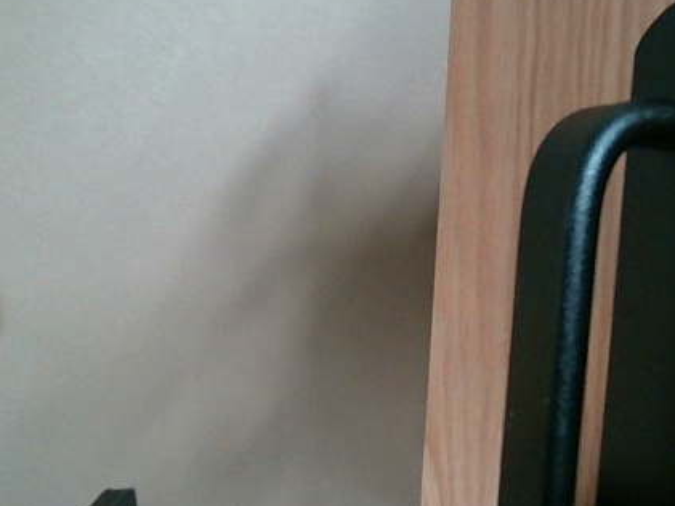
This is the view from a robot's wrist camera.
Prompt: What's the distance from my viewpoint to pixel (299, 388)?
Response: 36cm

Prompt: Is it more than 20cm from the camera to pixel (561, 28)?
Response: Nope

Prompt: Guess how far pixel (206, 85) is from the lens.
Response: 33cm

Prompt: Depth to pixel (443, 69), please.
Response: 37cm

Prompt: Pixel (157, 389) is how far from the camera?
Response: 34cm

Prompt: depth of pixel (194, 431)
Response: 35cm

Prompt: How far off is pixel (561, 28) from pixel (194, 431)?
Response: 29cm

